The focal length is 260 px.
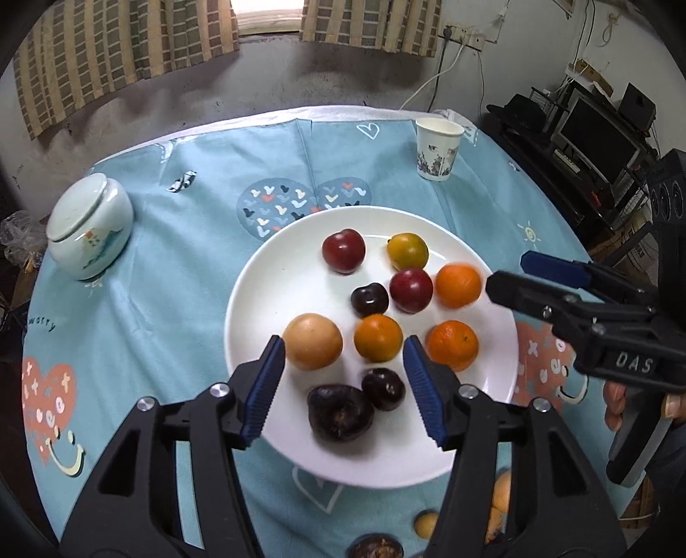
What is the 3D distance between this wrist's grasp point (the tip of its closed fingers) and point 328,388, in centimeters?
6.2

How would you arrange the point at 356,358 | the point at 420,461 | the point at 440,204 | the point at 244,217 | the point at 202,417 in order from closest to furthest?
the point at 202,417 → the point at 420,461 → the point at 356,358 → the point at 244,217 → the point at 440,204

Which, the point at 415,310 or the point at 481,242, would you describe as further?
the point at 481,242

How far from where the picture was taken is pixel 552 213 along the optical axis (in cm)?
34.6

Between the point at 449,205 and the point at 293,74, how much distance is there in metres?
0.770

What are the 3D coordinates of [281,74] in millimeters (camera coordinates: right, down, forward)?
(-209, -675, 699)

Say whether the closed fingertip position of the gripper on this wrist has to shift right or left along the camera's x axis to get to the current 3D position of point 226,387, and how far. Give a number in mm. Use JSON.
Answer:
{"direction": "left", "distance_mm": 38}

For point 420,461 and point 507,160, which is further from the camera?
point 507,160

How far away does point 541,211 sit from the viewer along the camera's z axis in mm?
343

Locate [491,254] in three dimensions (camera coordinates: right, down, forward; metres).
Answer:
(0.186, -0.022, 0.293)

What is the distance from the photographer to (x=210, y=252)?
0.833 feet

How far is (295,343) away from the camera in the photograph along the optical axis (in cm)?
18.2

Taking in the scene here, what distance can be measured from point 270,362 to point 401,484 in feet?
0.433

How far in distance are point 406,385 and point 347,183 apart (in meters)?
0.252

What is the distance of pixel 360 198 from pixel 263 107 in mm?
751

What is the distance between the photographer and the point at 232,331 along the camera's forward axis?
18.3 cm

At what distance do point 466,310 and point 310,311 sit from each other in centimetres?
15.3

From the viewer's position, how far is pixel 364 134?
1.323ft

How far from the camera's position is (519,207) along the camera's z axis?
1.133 feet

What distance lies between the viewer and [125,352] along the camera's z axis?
18.1 centimetres

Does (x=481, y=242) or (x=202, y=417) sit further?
(x=481, y=242)

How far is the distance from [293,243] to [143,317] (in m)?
0.172

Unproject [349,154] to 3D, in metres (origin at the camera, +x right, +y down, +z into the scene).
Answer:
(0.010, -0.176, 0.368)

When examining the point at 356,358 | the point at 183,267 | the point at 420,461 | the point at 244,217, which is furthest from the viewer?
the point at 244,217

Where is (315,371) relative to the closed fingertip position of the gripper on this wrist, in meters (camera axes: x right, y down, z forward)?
(-0.022, 0.045, 0.069)

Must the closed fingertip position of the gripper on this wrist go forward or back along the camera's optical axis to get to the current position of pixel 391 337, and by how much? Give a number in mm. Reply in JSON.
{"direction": "forward", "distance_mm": 51}

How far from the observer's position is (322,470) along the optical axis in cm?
13.6
